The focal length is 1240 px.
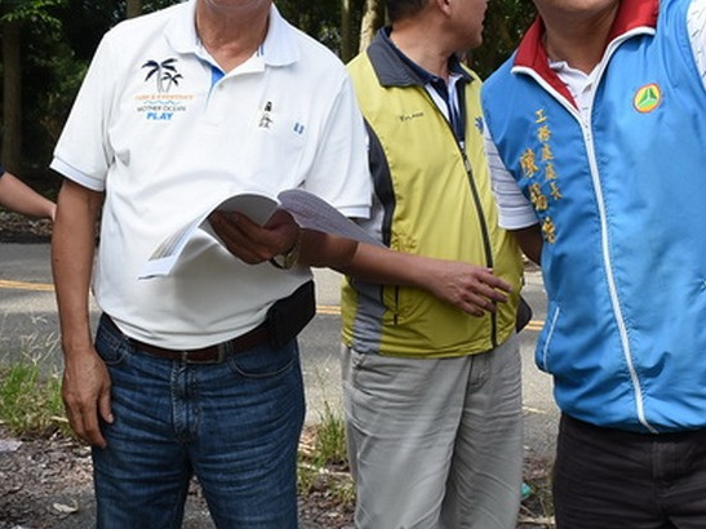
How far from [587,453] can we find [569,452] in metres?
0.07

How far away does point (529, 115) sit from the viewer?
108 inches

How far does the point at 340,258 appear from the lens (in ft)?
9.78

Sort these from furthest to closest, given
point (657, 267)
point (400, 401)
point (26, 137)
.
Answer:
point (26, 137), point (400, 401), point (657, 267)

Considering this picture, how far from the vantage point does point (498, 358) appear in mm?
3466

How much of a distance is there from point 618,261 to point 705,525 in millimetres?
556

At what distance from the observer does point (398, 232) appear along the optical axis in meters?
3.31

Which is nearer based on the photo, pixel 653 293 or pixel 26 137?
pixel 653 293

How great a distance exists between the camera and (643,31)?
2.56 m

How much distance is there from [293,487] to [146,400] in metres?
0.42

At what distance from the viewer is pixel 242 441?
2.83 metres

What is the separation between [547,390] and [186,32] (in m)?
4.76

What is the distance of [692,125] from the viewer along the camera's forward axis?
98.1 inches

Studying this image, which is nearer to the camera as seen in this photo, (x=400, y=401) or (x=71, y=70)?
(x=400, y=401)

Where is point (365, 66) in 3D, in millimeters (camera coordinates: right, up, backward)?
(33, 553, -3493)

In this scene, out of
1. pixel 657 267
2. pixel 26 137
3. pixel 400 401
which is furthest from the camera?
pixel 26 137

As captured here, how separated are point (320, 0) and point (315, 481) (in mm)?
20574

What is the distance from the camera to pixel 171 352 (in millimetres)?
2797

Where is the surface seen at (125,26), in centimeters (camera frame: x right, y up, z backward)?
(-53, 56, -285)

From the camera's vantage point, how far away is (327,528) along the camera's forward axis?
15.8 ft

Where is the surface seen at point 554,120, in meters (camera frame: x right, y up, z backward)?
(0.42, 0.30, -2.68)

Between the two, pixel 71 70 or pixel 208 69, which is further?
pixel 71 70

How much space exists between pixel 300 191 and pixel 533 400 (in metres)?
4.65
